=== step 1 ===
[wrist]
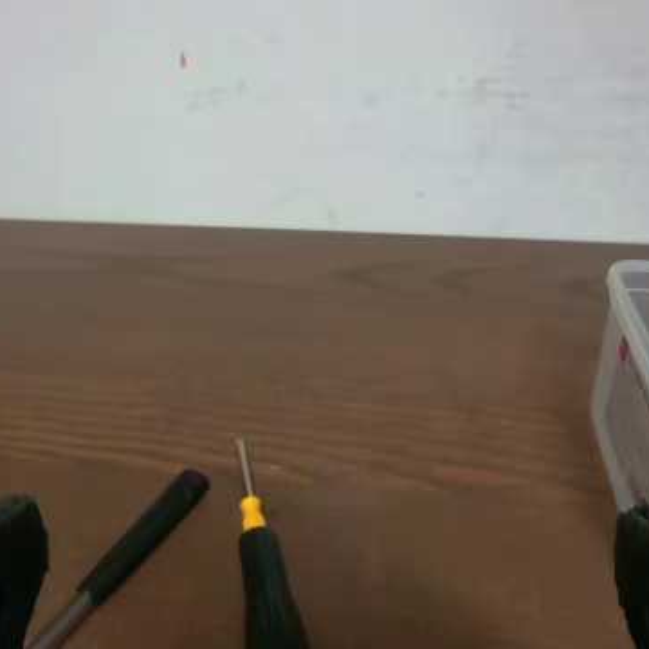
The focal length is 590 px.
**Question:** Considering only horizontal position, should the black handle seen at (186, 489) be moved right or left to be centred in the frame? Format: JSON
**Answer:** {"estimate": "right"}

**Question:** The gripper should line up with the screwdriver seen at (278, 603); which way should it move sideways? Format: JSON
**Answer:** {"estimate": "left"}

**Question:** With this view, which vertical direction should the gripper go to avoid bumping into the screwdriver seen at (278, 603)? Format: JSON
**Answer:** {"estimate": "up"}

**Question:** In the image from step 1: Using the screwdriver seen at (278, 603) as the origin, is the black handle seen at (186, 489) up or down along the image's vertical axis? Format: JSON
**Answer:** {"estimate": "up"}

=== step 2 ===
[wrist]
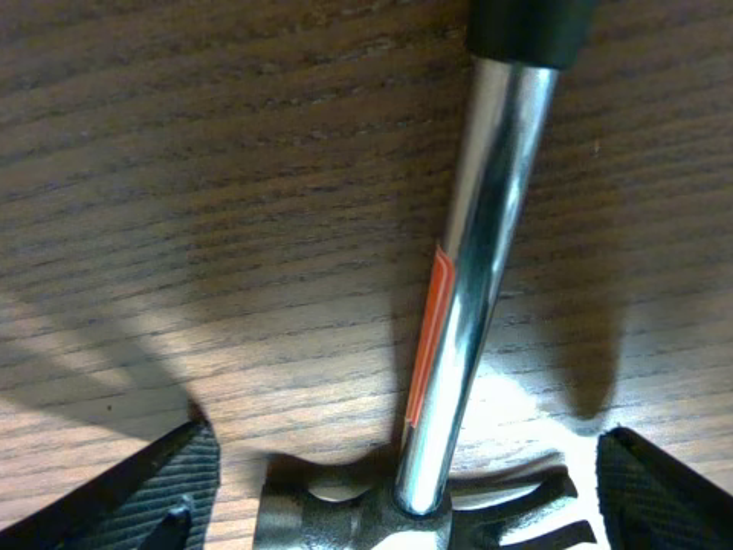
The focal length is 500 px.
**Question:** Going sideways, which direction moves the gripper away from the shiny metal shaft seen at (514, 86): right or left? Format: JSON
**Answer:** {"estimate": "left"}

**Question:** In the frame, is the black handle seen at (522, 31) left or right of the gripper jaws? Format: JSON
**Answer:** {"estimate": "right"}

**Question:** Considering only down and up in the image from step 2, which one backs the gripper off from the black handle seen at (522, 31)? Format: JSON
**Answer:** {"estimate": "down"}

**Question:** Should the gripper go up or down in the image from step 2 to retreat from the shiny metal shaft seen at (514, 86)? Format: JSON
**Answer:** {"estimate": "down"}

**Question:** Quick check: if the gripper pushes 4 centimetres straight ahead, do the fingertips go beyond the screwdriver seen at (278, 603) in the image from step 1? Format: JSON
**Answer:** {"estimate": false}

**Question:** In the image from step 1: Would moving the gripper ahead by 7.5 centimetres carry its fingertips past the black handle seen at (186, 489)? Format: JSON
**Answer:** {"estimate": false}

